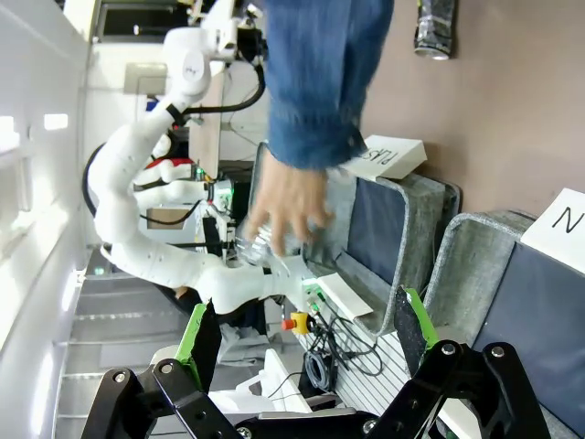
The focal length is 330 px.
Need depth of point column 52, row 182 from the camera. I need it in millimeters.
Roughly 3179 mm.
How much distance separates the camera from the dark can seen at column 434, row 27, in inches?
Roughly 14.6 in.
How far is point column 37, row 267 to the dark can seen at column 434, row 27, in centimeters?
Roughly 358.4 cm.
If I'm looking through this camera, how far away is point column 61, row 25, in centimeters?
Roughly 293.7 cm.
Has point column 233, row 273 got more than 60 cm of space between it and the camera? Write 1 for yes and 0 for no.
1
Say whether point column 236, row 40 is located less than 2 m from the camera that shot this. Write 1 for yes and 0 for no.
1
